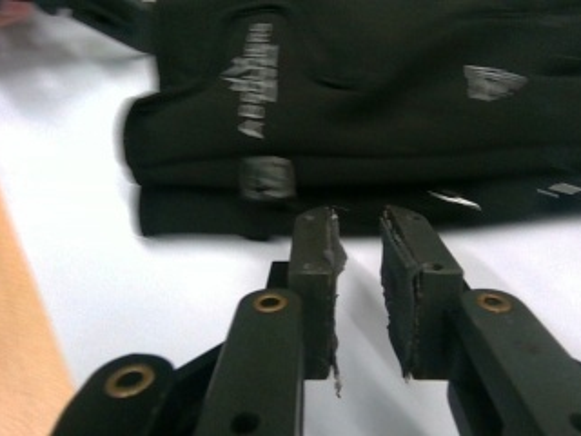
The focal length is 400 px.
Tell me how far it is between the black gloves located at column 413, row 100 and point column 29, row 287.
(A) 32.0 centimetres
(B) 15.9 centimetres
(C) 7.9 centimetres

(B)

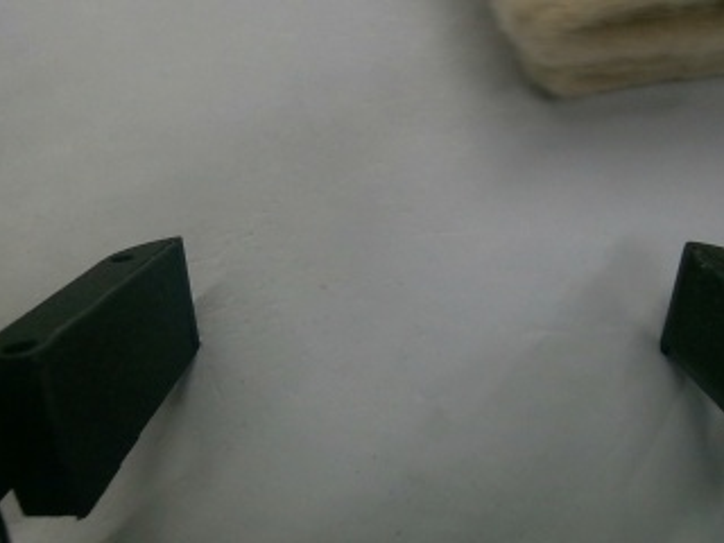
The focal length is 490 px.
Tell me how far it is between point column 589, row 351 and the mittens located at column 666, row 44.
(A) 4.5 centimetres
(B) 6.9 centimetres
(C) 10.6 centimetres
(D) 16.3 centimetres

(B)

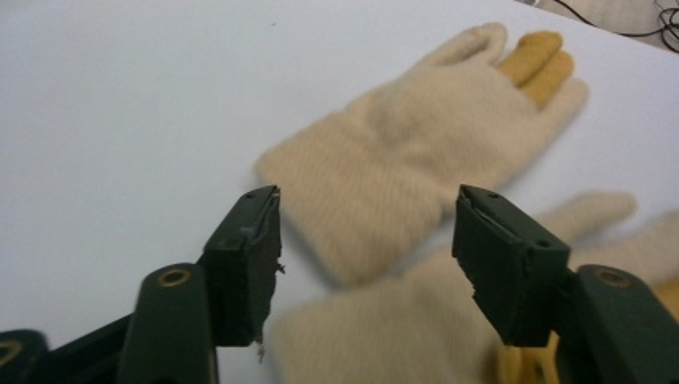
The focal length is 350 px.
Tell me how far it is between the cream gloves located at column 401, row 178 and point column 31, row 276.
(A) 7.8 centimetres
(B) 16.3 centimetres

(B)

